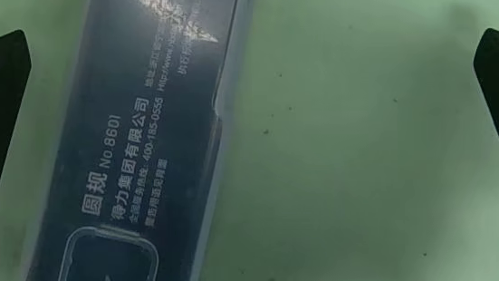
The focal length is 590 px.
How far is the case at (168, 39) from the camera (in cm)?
12.5
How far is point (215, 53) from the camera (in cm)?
12.4
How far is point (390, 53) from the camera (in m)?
0.138
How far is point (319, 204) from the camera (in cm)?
13.5
